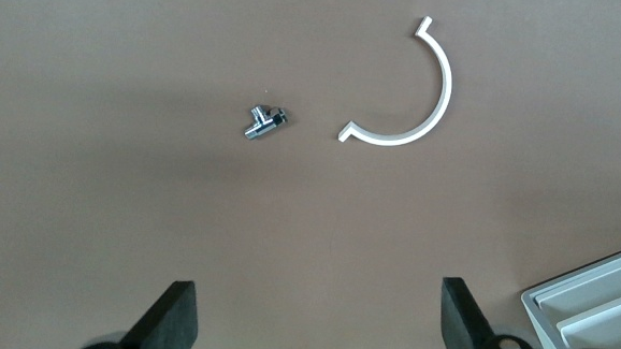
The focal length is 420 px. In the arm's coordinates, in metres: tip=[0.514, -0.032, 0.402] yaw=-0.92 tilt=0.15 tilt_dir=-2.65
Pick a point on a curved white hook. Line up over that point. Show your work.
Curved white hook: pixel (351, 129)
Where the gripper would land: (346, 106)
Offset right in the picture ~ 0.007 m
Offset up in the picture ~ -0.028 m
Picture right, in the arm's axes = (cos(yaw), sin(yaw)) = (cos(-0.92), sin(-0.92)) = (0.606, -0.796)
Picture up, in the arm's axes = (-sin(yaw), cos(yaw)) = (0.796, 0.606)
Move = offset right * picture right + offset up * picture up = 0.007 * (0.606, -0.796) + (-0.028) * (0.796, 0.606) = (-0.018, -0.023) m
Target = tip + move = (0.514, -0.032) + (-0.018, -0.023) = (0.496, -0.055) m
Length of the move = sqrt((-0.018)**2 + (-0.023)**2) = 0.029 m
Lined up already (within 0.02 m)? 0.029 >= 0.02, so no
